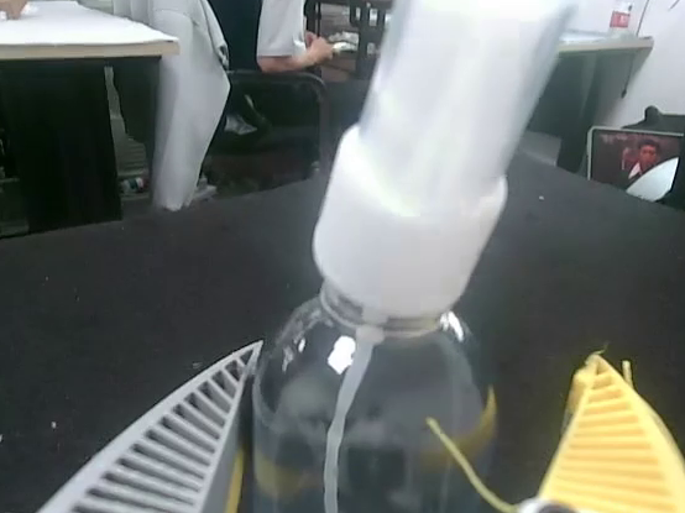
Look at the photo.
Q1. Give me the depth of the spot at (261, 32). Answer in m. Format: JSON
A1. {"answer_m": 1.463}

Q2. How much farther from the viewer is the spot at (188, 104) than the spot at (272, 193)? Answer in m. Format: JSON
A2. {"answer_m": 0.945}

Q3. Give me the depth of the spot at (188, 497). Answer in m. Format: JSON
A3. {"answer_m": 0.085}

